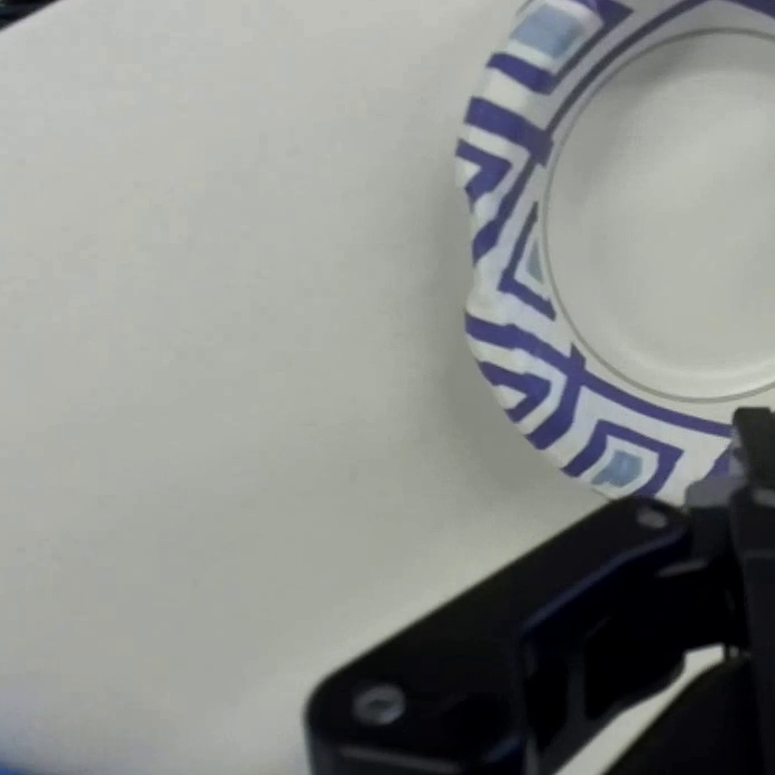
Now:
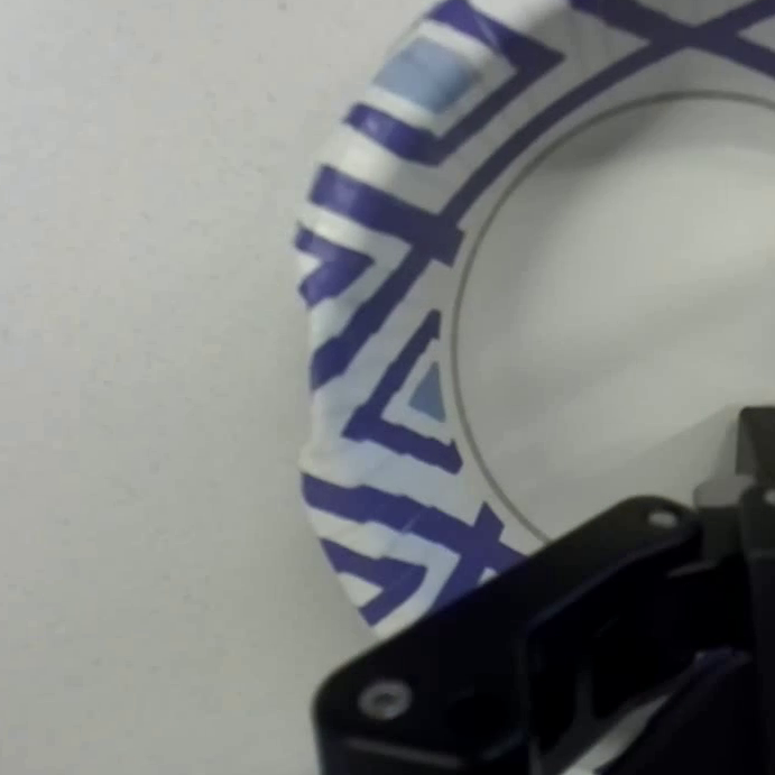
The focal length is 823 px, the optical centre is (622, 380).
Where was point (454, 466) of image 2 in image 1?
[552, 315]
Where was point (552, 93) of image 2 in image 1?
[620, 36]
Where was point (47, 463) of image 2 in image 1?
[250, 327]
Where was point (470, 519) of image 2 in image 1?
[566, 353]
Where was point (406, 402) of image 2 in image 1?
[524, 268]
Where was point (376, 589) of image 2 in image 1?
[522, 395]
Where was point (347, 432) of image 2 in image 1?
[499, 287]
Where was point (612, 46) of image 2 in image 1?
[664, 0]
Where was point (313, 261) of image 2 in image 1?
[475, 167]
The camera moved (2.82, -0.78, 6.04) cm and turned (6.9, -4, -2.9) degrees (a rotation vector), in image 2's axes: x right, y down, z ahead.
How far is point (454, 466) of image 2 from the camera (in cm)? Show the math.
Same point in image 1: (552, 315)
Lens distortion: small
Without the rotation = (552, 315) rotated by (-6.9, 4, 2.9) degrees = (611, 412)
Shift in x = 611 - 454 = 157 px
Pixels from centre = 611 - 622 = -11 px
Depth = (focal length * move right - pixels from centre * move ahead) / shift = (823 * 2.82 - (-11) * 6.04) / 157 = (2320.86 - (-66.44)) / 157 = 2387.3 / 157 = 15.2 cm
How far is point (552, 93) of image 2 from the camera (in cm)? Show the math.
Same point in image 1: (620, 36)
Lens distortion: small
Without the rotation = (620, 36) rotated by (-6.9, 4, 2.9) degrees = (691, 148)
Shift in x = 691 - 552 = 139 px
Pixels from centre = 691 - 622 = 69 px
Depth = (focal length * move right - pixels from centre * move ahead) / shift = (823 * 2.82 - 69 * 6.04) / 139 = (2320.86 - 416.76) / 139 = 1904.1 / 139 = 13.7 cm
